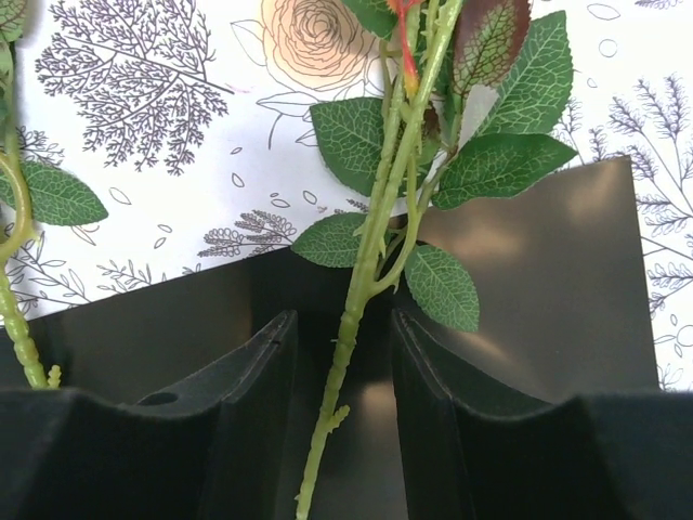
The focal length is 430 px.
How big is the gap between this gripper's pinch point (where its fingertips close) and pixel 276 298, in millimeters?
24

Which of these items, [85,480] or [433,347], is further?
[433,347]

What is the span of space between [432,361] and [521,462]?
51 mm

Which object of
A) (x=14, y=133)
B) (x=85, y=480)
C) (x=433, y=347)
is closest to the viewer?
(x=85, y=480)

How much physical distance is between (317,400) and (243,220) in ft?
0.234

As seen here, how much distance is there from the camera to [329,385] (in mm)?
147

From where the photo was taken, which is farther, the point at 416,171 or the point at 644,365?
the point at 644,365

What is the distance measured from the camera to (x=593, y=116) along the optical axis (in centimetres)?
14.3

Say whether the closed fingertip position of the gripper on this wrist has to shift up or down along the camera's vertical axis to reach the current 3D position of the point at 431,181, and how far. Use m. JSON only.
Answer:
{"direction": "up", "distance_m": 0.046}

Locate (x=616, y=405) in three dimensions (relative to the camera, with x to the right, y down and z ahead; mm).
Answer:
(21, 11, 33)

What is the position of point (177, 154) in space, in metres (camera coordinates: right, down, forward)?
(-0.056, -0.036, 0.140)

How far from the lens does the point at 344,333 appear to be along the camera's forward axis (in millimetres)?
140

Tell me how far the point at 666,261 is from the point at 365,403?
123 millimetres

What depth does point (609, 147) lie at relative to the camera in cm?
14.5

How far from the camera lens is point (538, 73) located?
0.136 metres

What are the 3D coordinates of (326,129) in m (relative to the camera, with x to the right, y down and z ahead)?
(-0.007, -0.044, 0.138)

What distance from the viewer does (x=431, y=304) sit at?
14.9 cm

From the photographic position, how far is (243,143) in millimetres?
140

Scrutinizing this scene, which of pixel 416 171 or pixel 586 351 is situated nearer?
pixel 416 171

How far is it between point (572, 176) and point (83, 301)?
6.92 inches

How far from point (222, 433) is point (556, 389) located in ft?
0.465

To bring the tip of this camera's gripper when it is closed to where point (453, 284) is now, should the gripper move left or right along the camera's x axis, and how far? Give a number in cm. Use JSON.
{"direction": "right", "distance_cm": 3.9}

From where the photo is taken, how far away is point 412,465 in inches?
3.83

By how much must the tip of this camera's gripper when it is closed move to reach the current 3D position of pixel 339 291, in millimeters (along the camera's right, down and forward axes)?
(-1, -10, 1)

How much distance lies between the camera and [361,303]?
139 millimetres

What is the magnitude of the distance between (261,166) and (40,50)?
76 millimetres

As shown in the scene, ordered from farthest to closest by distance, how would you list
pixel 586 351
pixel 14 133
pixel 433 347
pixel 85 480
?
pixel 586 351 → pixel 14 133 → pixel 433 347 → pixel 85 480
